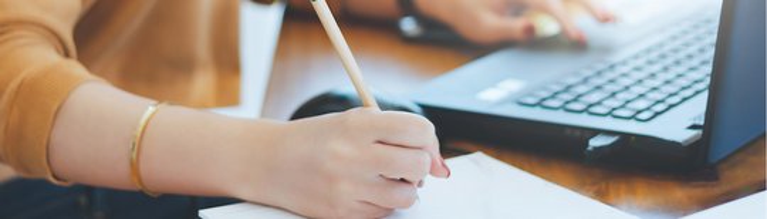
I want to know how far the laptop keyboard at <637, 78> is from the gold bracelet at <138, 148>.
A) 70.2 cm
B) 23.4 cm
C) 13.5 cm
D) 40.5 cm
D

how long is the thing, the gold bracelet at <138, 148>
A) 3.1 cm
B) 6.2 cm
B

Depth reading at the laptop keyboard at <637, 78>?
A) 116.6 cm
B) 200.1 cm
A

